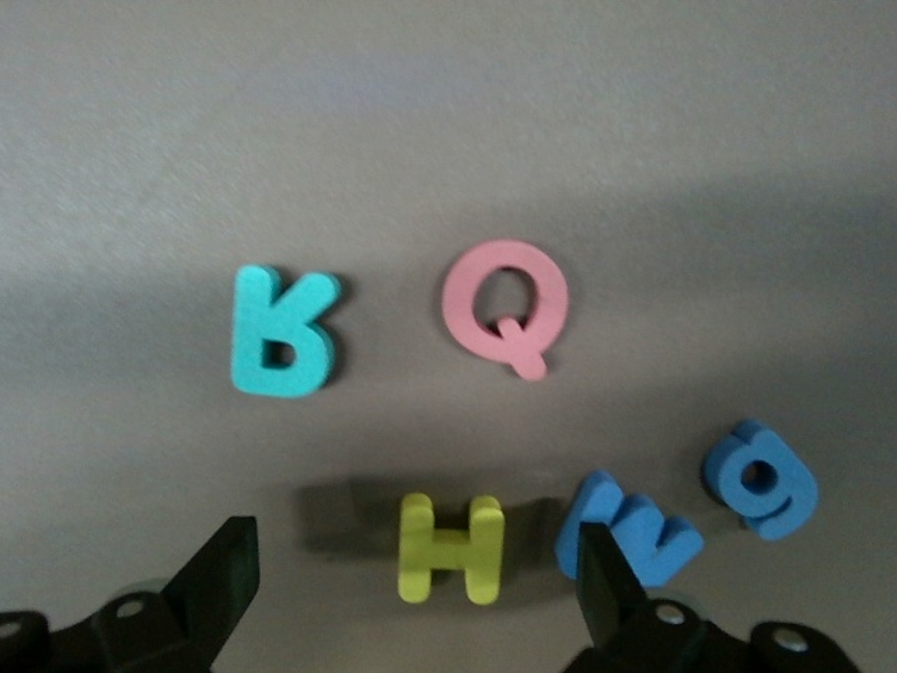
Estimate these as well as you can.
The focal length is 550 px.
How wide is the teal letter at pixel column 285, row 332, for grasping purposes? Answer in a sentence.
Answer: It measures about 24 millimetres.
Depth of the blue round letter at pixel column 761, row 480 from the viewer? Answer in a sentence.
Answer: I'd say 155 millimetres.
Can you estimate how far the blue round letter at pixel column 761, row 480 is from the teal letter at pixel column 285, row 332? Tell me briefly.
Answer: Estimated: 139 millimetres.
